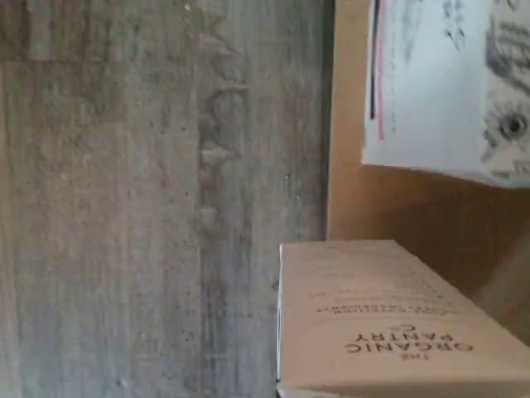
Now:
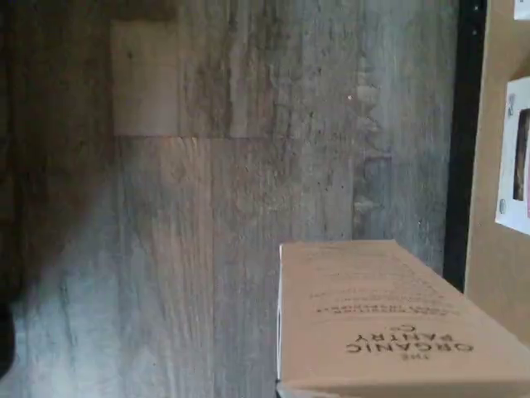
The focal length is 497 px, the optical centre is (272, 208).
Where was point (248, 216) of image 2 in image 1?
[57, 168]
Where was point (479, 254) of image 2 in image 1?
[342, 208]
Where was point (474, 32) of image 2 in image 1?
out of view
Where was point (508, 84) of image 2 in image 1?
out of view
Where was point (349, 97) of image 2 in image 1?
[187, 6]
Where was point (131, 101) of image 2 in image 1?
out of view
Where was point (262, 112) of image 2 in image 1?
[70, 25]
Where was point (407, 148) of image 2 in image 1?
[268, 77]
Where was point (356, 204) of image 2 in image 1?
[203, 152]
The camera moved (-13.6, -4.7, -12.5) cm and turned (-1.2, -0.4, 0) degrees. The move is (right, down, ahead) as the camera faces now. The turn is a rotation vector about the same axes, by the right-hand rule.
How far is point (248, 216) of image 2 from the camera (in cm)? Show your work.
In image 1: (57, 168)
Lens distortion: small
Without the rotation = (57, 168) rotated by (1.2, 0.4, 0) degrees = (61, 158)
Shift in x = 61 − 248 = -187 px
Pixels from centre = 61 − 272 = -211 px
Depth = (focal length × move right − pixels from centre × move ahead) ÷ shift = (497 × (-13.6) − (-211) × (-12.5)) ÷ (-187) = (-6759.2 − 2637.5) ÷ (-187) = -9396.7 ÷ (-187) = 50.2 cm
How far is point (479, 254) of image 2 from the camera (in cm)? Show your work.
In image 1: (342, 208)
Lens distortion: small
Without the rotation = (342, 208) rotated by (1.2, 0.4, 0) degrees = (346, 198)
Shift in x = 346 − 479 = -133 px
Pixels from centre = 346 − 272 = 74 px
Depth = (focal length × move right − pixels from centre × move ahead) ÷ shift = (497 × (-13.6) − 74 × (-12.5)) ÷ (-133) = (-6759.2 − (-925)) ÷ (-133) = -5834.2 ÷ (-133) = 43.9 cm
